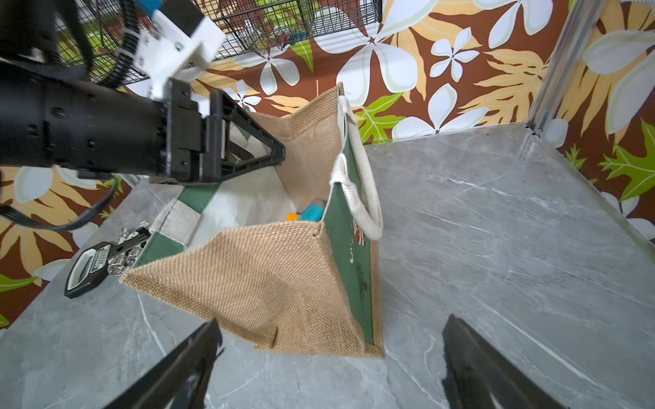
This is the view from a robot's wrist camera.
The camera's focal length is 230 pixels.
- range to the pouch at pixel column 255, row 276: 22.4 centimeters
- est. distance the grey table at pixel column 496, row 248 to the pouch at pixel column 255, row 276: 36.5 centimeters
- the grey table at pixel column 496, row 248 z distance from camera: 36.2 centimeters
